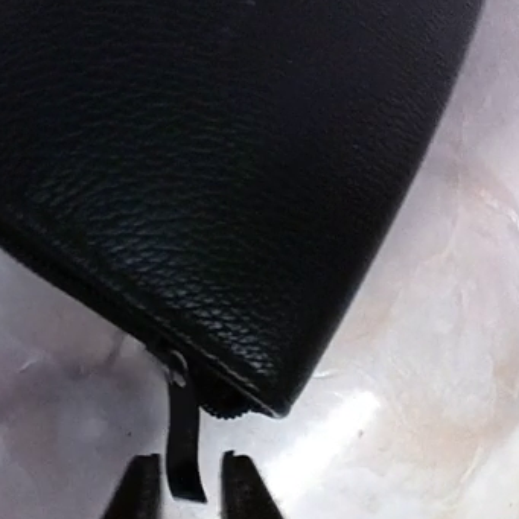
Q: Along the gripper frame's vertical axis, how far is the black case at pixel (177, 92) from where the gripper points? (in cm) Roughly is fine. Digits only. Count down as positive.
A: -6
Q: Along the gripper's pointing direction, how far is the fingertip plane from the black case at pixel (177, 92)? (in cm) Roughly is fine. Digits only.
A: 3
